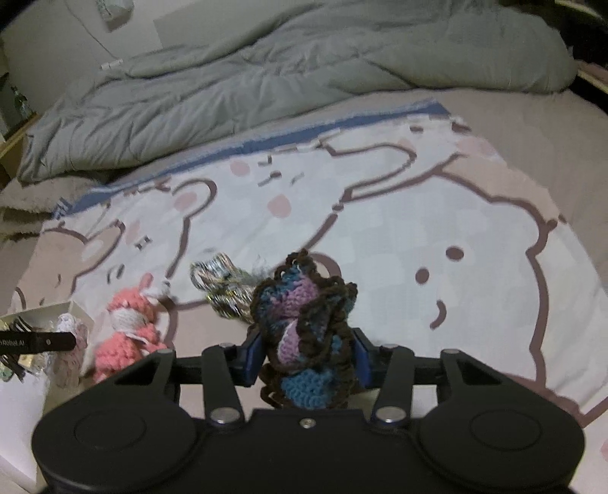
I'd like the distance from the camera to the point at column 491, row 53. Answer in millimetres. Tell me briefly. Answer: 495 mm or so.
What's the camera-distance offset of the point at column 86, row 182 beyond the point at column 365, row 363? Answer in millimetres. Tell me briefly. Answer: Roughly 477 mm farther from the camera.
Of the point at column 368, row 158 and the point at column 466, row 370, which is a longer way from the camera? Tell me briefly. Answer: Probably the point at column 368, row 158.
